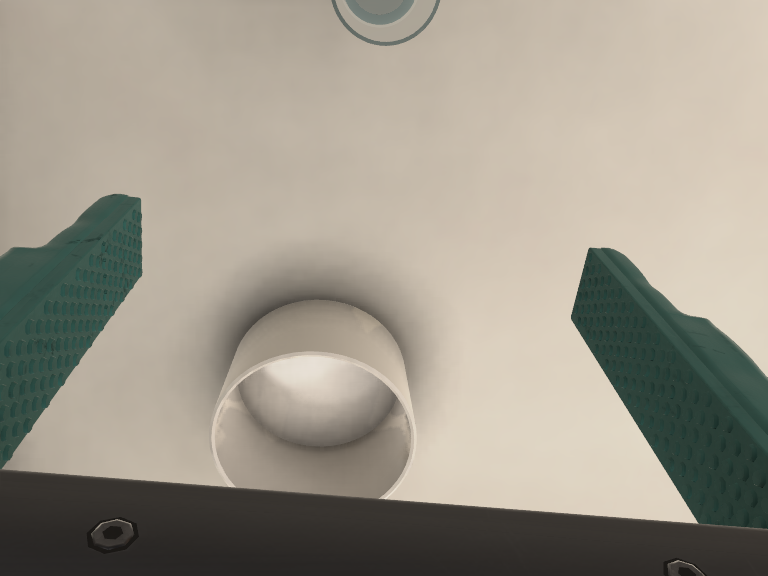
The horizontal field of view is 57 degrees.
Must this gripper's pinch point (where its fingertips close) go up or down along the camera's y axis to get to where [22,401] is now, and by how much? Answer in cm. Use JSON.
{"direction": "down", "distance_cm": 2.9}

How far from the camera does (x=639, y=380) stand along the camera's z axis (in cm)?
16.7

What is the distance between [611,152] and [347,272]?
162 millimetres

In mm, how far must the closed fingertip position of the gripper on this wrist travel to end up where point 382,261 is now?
203

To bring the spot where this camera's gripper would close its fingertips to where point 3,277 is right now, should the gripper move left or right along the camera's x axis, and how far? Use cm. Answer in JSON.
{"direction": "left", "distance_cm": 7.0}

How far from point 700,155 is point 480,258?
13.3 centimetres

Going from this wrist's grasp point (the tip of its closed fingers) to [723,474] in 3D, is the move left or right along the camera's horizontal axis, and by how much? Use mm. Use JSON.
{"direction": "right", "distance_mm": 67}

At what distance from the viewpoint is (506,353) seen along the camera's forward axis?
0.438m

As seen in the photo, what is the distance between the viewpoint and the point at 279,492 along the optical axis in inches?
3.06

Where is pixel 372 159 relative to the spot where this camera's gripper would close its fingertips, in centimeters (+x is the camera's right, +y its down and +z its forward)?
(-0.1, -6.2, 17.8)

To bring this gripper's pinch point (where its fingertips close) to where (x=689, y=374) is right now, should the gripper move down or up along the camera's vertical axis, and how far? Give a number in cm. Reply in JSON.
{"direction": "down", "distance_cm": 2.6}

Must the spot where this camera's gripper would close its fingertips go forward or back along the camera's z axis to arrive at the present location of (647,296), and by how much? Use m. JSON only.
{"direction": "back", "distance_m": 0.033}

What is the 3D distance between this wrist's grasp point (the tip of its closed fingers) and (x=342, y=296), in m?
0.212

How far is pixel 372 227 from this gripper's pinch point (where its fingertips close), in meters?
0.196

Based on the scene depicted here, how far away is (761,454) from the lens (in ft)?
0.391

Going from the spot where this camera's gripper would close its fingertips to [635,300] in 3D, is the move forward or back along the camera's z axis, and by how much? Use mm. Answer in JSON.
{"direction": "back", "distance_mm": 34}

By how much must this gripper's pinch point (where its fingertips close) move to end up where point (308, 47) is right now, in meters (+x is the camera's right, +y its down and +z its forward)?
(-0.033, -0.115, 0.153)

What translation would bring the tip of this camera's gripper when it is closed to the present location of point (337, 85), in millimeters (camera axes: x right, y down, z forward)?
(-19, -98, 162)

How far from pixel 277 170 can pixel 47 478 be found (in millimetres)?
324

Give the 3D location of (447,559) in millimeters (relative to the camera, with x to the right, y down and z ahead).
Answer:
(6, 28, 72)
